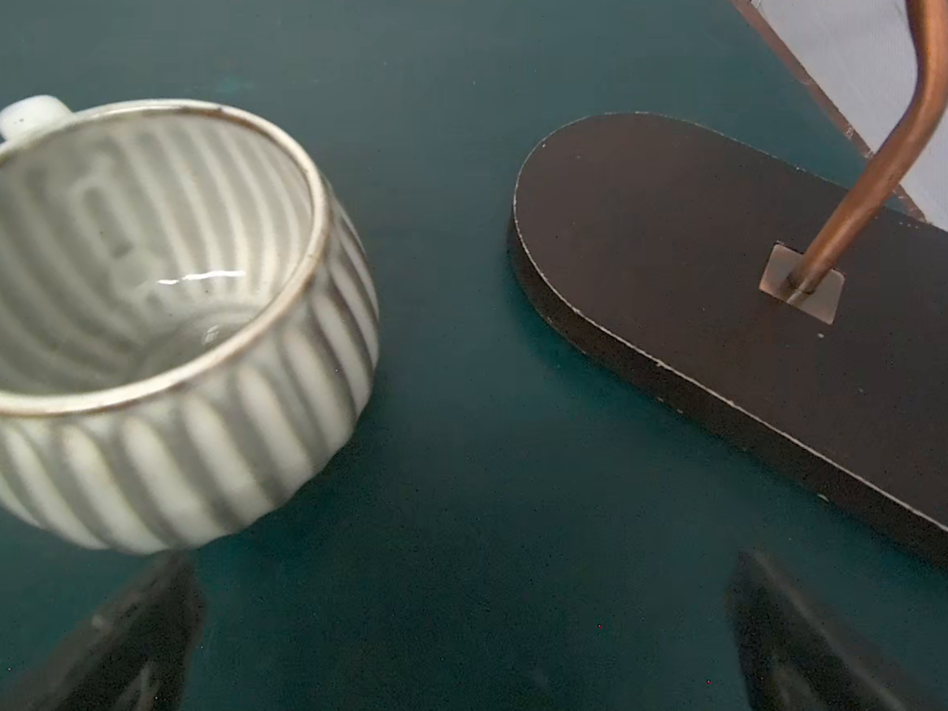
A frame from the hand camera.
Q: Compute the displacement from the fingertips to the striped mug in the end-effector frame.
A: In gripper coordinates, the offset from the fingertips to the striped mug is 9.8cm to the left, 0.4cm up and 8.6cm forward.
